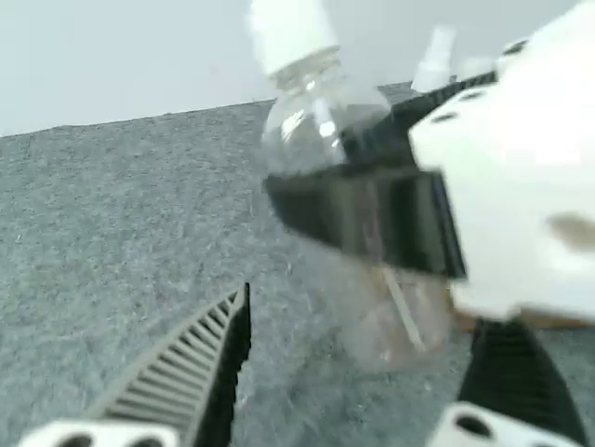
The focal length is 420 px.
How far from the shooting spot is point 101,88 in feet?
1.424

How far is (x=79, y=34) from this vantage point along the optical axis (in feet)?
1.285

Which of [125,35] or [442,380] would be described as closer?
[442,380]

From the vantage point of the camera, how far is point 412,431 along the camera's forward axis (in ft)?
0.740

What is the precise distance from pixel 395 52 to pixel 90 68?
0.319m

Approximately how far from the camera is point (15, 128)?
43.3 centimetres

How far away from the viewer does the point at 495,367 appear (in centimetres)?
9.1

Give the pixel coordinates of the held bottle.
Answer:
[316, 121]

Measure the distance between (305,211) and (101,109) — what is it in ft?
1.360

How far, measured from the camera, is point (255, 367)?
0.238 metres

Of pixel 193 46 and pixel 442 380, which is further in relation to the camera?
pixel 193 46

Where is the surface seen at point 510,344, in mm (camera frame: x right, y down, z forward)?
(51, 28, 98)

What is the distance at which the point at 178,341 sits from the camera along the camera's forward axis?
3.80 inches

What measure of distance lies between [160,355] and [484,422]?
0.064 meters

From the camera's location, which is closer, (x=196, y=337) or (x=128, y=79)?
(x=196, y=337)

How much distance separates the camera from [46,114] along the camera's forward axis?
1.425 ft

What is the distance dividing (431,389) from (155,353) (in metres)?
0.195

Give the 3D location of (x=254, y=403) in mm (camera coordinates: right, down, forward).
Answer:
(-19, 97, 228)
